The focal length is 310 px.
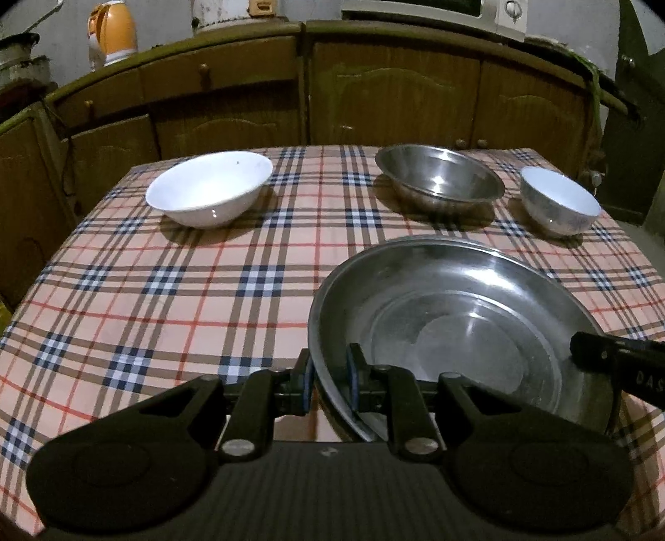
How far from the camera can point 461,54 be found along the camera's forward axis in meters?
0.479

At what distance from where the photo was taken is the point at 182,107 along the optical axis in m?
0.573

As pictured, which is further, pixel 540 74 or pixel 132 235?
pixel 540 74

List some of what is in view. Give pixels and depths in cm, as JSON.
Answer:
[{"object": "checked tablecloth", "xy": [166, 300], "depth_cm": 25.2}]

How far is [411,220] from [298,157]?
23.4 cm

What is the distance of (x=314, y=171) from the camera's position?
426 mm

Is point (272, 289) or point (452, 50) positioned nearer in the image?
point (272, 289)

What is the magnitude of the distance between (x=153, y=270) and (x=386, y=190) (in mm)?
300

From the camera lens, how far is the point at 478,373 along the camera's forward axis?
0.595ft

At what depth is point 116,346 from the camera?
0.211 metres

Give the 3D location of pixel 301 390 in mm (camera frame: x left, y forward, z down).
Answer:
(11, 102, 37)

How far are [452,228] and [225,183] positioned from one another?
28.4 centimetres

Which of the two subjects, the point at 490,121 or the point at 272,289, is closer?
the point at 272,289

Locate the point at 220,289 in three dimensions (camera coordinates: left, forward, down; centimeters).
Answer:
(9.9, 26.4, 0.4)

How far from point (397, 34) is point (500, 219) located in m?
0.438

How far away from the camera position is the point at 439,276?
23.6cm

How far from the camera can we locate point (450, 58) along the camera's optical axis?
48.8 cm

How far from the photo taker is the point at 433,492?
0.044 m
